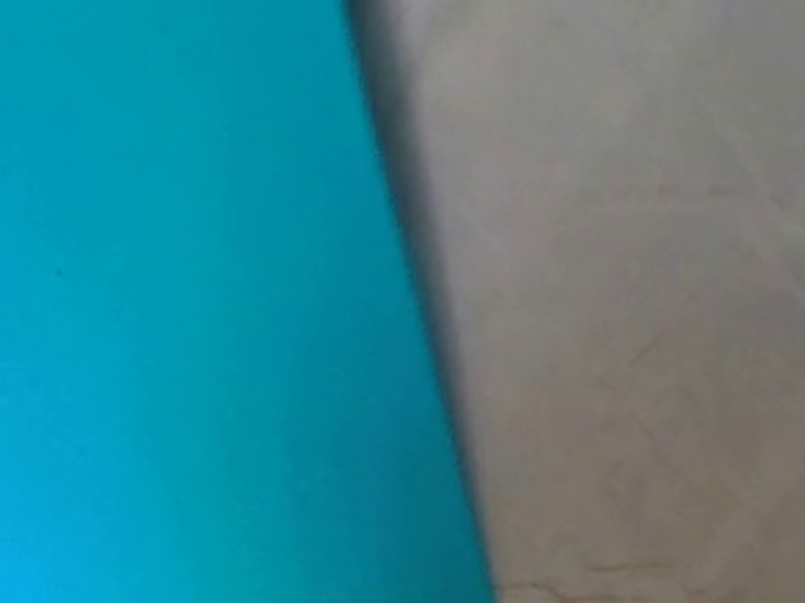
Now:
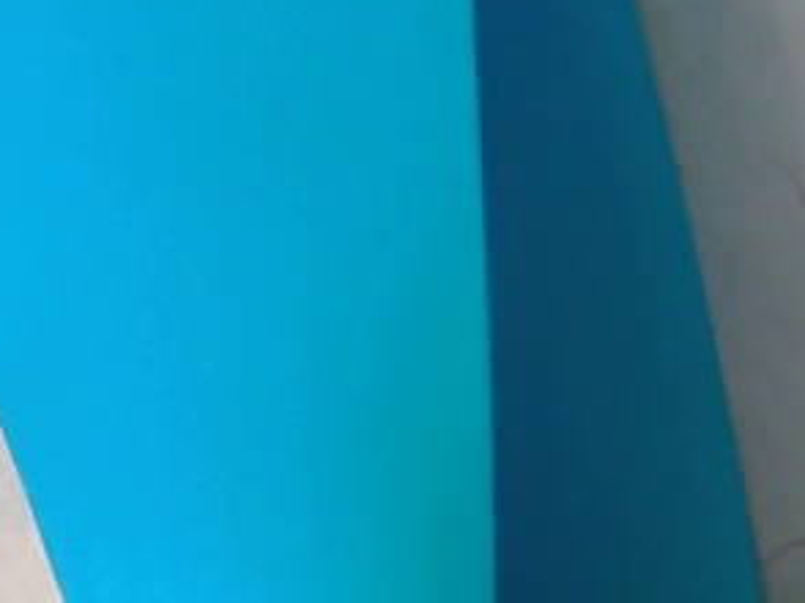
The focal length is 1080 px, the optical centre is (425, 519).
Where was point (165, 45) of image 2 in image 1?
out of view
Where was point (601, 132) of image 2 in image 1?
out of view
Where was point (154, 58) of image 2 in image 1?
out of view
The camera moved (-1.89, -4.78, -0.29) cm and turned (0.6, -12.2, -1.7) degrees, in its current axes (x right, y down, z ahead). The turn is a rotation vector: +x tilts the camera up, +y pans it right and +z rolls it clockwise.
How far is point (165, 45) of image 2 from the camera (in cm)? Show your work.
In image 1: out of view, so can't triangulate
Depth by eye ≈ 8.4 cm
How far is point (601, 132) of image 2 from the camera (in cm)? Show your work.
In image 1: out of view, so can't triangulate
Depth by eye ≈ 6.2 cm
